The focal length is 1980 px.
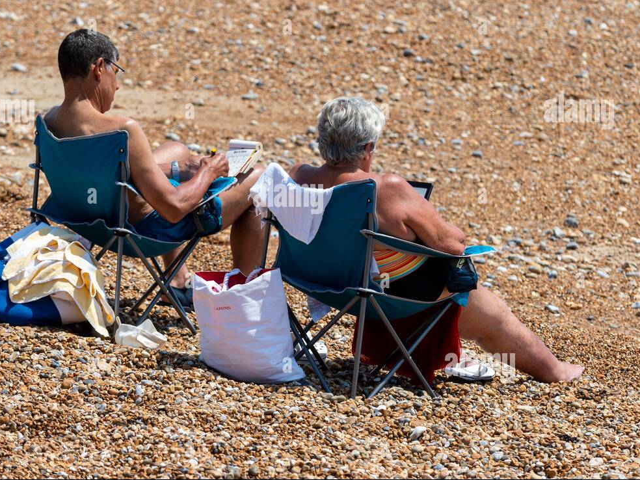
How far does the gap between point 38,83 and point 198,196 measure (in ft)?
32.9

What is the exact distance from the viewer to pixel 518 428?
8395 mm

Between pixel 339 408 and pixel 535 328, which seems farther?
pixel 535 328

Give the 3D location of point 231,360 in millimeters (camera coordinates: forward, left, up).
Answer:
(8631, 388, -524)

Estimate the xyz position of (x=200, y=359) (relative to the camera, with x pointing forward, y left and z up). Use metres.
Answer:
(8.96, 0.54, -0.54)

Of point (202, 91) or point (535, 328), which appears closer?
point (535, 328)

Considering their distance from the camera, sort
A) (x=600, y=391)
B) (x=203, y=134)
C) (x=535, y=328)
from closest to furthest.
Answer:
1. (x=600, y=391)
2. (x=535, y=328)
3. (x=203, y=134)

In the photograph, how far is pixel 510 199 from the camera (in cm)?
1617

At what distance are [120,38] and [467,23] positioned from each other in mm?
3732

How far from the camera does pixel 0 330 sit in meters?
8.92

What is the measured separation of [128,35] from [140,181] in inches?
465

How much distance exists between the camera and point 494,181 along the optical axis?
16632 mm

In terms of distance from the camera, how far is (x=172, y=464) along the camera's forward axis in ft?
23.6

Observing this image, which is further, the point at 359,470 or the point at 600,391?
the point at 600,391

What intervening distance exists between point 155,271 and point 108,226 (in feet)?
1.93

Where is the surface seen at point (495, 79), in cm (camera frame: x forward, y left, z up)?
(1965, -175, 160)

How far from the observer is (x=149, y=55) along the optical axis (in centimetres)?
2013

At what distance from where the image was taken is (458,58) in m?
20.1

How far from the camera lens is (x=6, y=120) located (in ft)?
58.3

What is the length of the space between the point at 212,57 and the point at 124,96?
4.98ft

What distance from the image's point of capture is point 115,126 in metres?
9.38

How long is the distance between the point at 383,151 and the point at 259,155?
283 inches

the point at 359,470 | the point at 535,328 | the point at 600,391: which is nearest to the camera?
the point at 359,470
